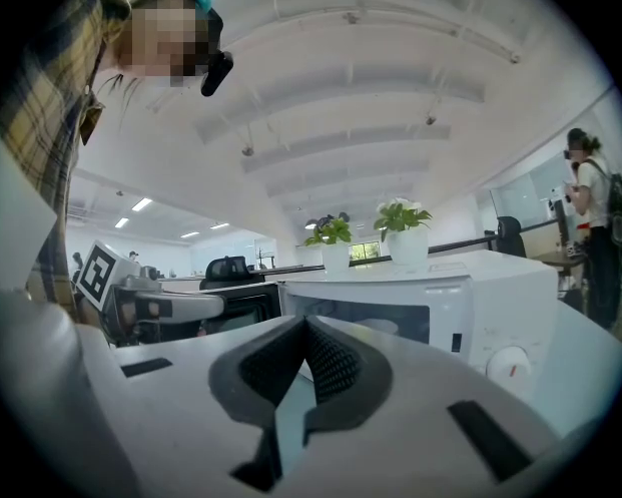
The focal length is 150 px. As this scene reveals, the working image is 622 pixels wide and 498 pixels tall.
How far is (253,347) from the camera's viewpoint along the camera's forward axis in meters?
0.063

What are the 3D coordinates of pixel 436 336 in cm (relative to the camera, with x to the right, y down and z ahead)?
(14.1, 9.9, 12.8)

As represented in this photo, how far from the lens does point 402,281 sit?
15.7 centimetres

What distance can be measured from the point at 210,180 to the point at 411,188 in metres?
6.090

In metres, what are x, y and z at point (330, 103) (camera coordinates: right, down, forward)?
(0.348, -2.547, 2.001)

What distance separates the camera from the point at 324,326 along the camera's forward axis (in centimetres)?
9.3

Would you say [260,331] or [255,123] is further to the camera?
[255,123]

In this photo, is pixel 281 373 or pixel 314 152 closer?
pixel 281 373

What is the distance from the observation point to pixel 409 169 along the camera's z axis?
3845mm

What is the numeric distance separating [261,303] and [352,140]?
389.7 cm

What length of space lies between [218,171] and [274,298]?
3499mm

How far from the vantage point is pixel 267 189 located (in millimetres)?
4447

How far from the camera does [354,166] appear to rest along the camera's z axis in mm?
3833

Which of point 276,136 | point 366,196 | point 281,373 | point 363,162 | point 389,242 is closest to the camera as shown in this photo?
point 281,373

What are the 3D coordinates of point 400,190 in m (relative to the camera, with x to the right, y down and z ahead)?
(3.244, -2.086, 4.807)

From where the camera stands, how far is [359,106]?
207.3 centimetres

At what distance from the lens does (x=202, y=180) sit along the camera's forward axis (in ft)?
7.793

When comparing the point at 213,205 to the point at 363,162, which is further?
the point at 363,162

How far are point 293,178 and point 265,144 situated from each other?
4.812ft

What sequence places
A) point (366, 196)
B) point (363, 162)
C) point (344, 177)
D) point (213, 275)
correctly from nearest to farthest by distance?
point (213, 275) → point (363, 162) → point (344, 177) → point (366, 196)

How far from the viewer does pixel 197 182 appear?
2.275 metres

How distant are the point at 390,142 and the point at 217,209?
435.3cm

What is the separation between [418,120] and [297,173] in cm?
324.2
